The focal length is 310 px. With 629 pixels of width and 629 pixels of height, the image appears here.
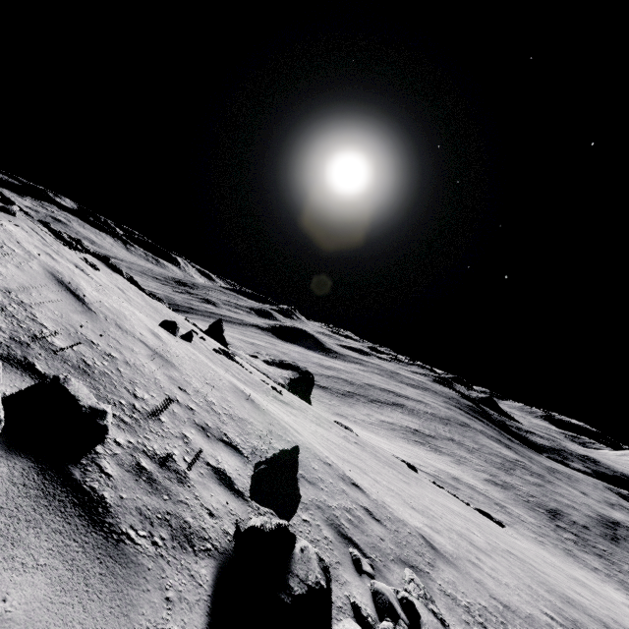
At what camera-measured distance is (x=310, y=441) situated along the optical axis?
8883 mm

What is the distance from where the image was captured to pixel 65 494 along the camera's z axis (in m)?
2.18

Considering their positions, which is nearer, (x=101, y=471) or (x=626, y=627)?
(x=101, y=471)

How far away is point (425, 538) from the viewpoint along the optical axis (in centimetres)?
792

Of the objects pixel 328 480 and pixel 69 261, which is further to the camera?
pixel 69 261

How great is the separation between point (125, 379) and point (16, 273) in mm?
2150

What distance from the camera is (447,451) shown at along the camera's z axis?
5484 centimetres

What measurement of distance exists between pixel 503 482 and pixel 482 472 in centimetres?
320

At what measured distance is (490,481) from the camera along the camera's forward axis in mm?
46000

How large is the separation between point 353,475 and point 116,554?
8173 millimetres

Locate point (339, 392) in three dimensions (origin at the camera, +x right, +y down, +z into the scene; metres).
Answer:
(6.07, 18.93, 76.19)

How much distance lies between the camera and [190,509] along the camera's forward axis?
301cm

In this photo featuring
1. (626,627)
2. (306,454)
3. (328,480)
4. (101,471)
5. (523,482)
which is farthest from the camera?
(523,482)

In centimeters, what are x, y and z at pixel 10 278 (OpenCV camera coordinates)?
(-396, -47, 409)

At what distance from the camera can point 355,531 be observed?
18.0 feet

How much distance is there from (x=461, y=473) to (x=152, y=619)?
49970 mm

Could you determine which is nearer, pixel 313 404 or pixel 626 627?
pixel 626 627

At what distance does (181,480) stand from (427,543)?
7.16 m

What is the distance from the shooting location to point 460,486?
1270 inches

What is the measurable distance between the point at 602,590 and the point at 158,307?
35.0 m

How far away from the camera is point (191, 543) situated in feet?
8.75

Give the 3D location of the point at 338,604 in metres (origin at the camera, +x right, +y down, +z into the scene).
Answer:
(0.27, 3.28, 3.55)

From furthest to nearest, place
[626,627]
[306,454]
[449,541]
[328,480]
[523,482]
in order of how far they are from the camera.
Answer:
[523,482]
[626,627]
[449,541]
[306,454]
[328,480]
